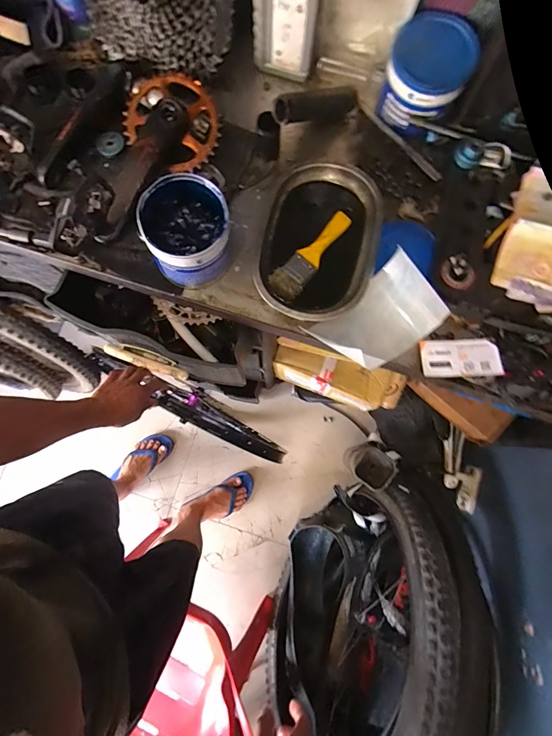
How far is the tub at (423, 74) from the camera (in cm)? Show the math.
Edge pixels: (461, 16), (393, 129)
True span ~ 17.3 cm
Apparent span = sqrt((461 - 393)**2 + (129 - 16)**2) = 132 px
Focal length ~ 370 px
Distance from the camera = focal length * true span / apparent span = 370 * 17.3 / 132 = 48.5 cm
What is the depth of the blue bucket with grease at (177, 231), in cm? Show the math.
Edge pixels: (182, 173), (182, 287)
True span ~ 14.0 cm
Apparent span = 287 - 173 = 114 px
Distance from the camera = focal length * true span / apparent span = 370 * 14.0 / 114 = 45.4 cm
